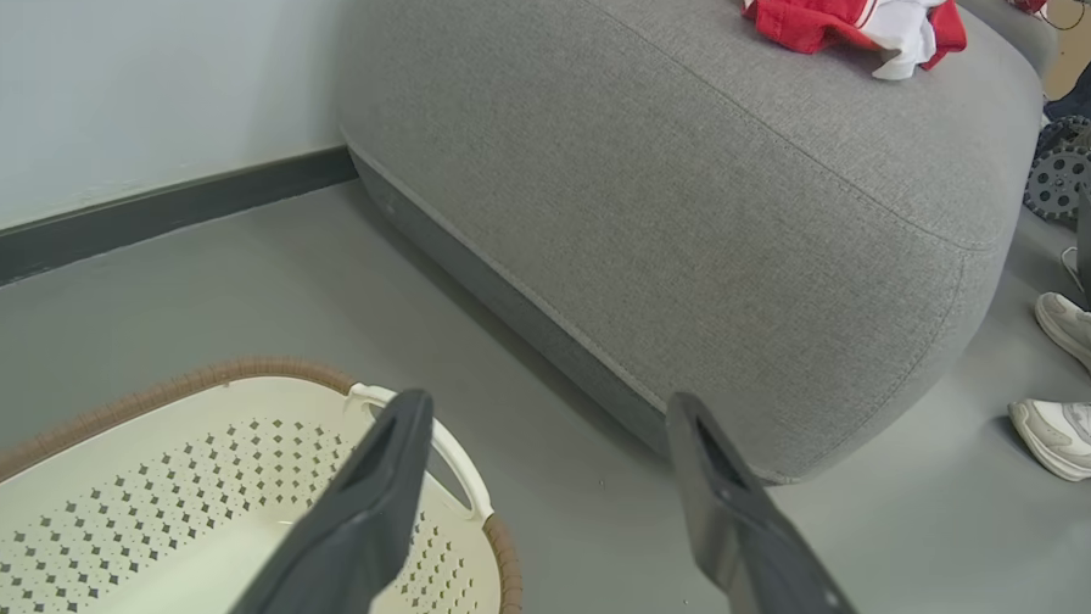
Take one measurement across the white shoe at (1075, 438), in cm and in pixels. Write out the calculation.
Actual span ≈ 10.8 cm
Edge pixels: (1073, 480), (1077, 403)
Span in pixels = √((1077 - 1073)² + (480 - 403)²) = 77 px
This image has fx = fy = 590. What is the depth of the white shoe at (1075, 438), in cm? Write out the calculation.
Distance = focal length × actual span / span in pixels = 590 × 10.8 / 77 = 82.8 cm
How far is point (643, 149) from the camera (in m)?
0.400
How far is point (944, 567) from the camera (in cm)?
64.1
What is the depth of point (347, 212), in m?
0.667
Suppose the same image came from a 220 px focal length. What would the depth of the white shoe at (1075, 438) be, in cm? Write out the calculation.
Distance = focal length × actual span / span in pixels = 220 × 10.8 / 77 = 30.9 cm
